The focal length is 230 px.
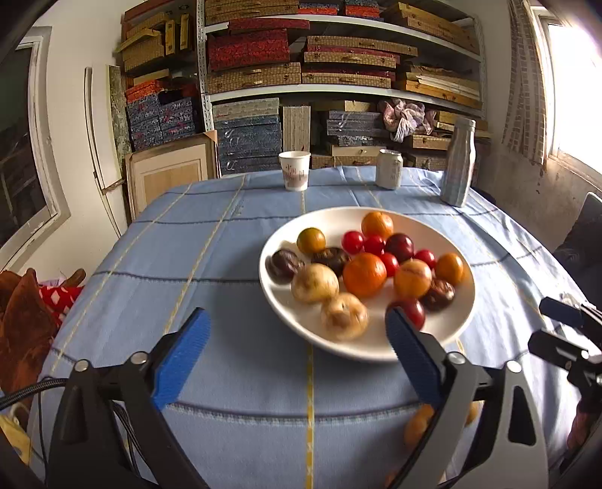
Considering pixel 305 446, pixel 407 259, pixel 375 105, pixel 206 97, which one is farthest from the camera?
pixel 375 105

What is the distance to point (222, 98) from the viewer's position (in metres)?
1.072

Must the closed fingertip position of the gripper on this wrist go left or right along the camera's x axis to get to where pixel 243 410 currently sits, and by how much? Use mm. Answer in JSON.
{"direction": "left", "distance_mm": 44}

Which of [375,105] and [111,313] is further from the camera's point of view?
[375,105]

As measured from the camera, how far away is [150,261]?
318mm

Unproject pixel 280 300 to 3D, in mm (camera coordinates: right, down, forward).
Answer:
(-17, 51, 222)

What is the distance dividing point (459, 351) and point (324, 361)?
5.57 inches

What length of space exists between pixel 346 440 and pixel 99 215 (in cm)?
151.7

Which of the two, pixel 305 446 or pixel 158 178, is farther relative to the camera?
pixel 158 178

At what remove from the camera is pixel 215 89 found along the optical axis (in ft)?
3.375

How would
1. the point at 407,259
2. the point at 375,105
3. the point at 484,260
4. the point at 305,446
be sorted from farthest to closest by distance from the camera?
the point at 375,105
the point at 484,260
the point at 407,259
the point at 305,446

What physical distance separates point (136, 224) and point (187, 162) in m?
0.922

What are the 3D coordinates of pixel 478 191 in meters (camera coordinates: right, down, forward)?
(1.381, -0.428, 1.326)

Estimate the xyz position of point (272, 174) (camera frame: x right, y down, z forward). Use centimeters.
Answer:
(-6.8, -20.0, 60.7)

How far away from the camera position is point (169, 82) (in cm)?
114.6

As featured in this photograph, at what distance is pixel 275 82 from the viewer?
103.3cm

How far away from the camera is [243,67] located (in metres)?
0.958

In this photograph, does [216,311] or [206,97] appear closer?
[216,311]

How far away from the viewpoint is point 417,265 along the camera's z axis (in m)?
0.214

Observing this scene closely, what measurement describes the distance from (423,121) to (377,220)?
1.288 meters

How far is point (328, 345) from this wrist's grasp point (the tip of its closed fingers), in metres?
0.056

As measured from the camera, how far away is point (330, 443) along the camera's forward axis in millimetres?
127

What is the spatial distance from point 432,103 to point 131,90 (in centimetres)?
199.8

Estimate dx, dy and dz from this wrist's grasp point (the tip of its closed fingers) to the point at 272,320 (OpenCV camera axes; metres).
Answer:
(-0.026, 0.041, 0.102)

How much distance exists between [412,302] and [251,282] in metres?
0.187

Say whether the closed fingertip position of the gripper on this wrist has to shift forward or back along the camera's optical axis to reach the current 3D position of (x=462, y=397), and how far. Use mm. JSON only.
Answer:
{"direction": "back", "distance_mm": 85}

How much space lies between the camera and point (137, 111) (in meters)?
1.065
